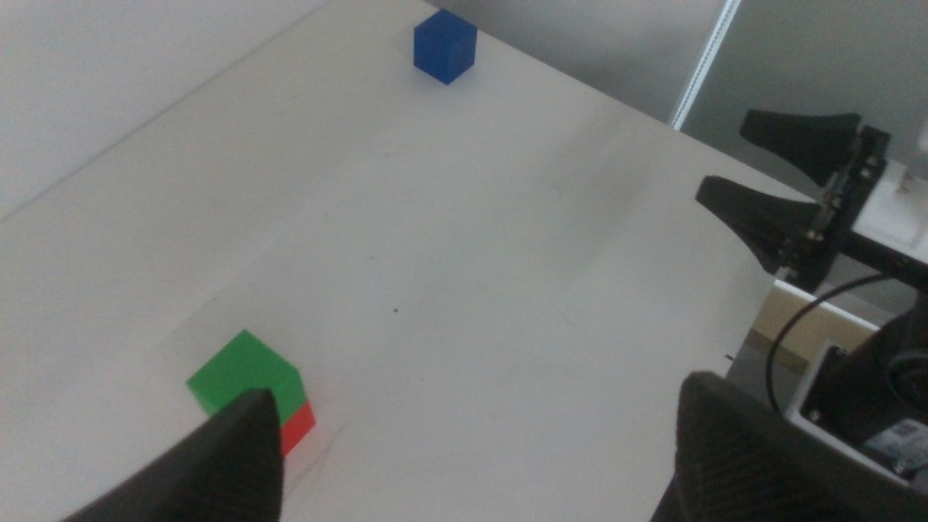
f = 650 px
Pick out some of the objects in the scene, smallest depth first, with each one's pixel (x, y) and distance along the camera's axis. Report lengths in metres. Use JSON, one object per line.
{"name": "green cube", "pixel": [245, 363], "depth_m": 0.436}
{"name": "blue cube", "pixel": [444, 42], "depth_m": 0.716}

